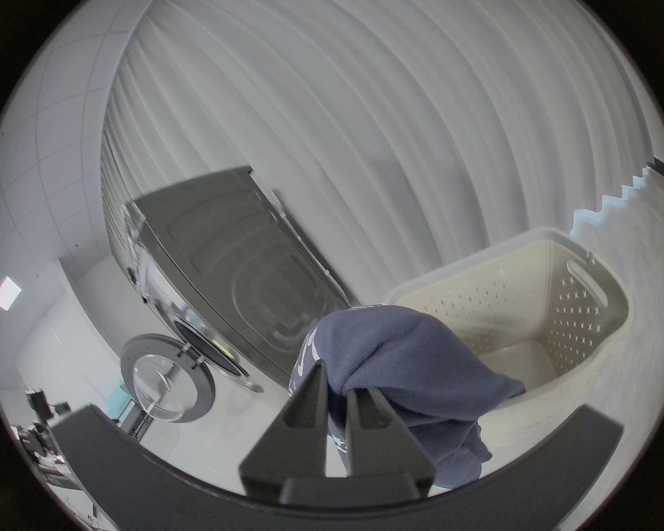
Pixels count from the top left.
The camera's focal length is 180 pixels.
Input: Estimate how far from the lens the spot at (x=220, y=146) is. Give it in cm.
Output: 64.4 cm.
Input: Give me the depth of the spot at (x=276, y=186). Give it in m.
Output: 0.659 m.
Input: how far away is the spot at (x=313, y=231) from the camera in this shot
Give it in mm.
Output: 728 mm.
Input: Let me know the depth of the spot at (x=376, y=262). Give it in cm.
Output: 76.9 cm.
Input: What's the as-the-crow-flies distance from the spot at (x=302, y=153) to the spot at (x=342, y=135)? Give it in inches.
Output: 6.6 in.
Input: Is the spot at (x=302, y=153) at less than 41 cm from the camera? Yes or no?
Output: No.
